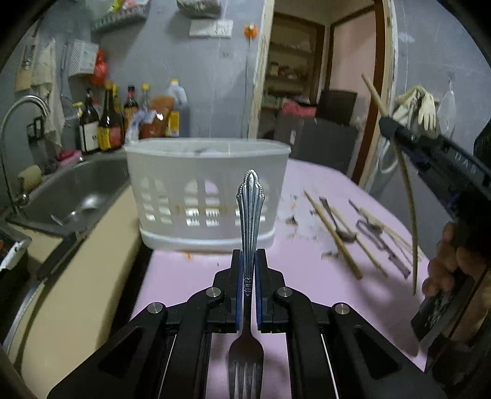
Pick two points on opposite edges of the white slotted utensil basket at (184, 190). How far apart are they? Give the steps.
Physical span ≈ 14.5 cm
Edge pixels: (206, 252), (207, 137)
Span in pixels = √((207 - 206)² + (252 - 137)²) = 115 px
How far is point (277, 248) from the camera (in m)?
0.25
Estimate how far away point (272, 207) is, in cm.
22.2
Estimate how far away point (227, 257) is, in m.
0.23
